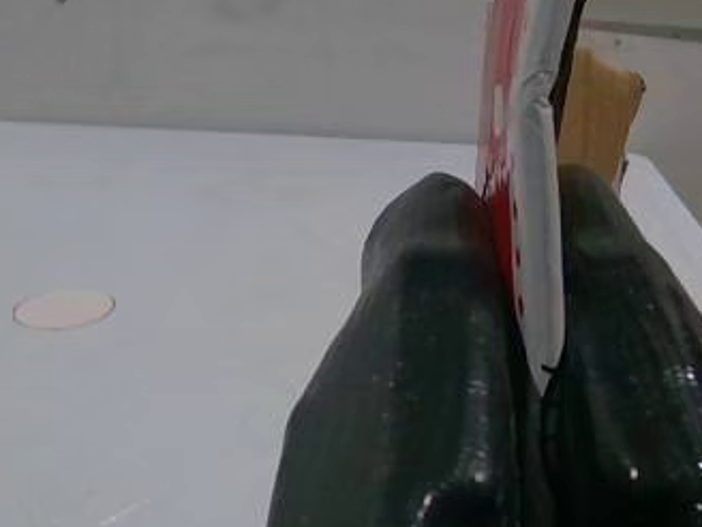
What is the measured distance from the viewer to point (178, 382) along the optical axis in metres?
0.390

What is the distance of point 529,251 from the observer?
0.066 meters

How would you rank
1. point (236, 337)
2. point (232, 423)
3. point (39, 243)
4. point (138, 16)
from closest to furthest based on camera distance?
point (232, 423) → point (236, 337) → point (39, 243) → point (138, 16)

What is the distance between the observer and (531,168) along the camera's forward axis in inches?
2.59

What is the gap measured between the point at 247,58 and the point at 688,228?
433 millimetres

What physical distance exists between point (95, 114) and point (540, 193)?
0.836m

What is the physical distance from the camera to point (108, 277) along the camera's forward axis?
0.491 metres

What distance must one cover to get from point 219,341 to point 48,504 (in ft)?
0.418

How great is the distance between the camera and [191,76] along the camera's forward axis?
824mm

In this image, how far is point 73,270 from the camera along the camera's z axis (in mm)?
500

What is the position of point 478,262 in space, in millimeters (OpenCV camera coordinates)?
(10, 0, 69)

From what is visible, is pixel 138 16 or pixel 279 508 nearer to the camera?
pixel 279 508

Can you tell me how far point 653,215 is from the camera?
0.632 meters

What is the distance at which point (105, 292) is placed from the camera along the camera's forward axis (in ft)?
1.553

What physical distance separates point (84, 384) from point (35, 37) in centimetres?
55.1

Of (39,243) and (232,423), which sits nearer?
(232,423)

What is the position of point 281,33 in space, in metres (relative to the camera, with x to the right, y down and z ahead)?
(-0.066, -0.216, 0.800)
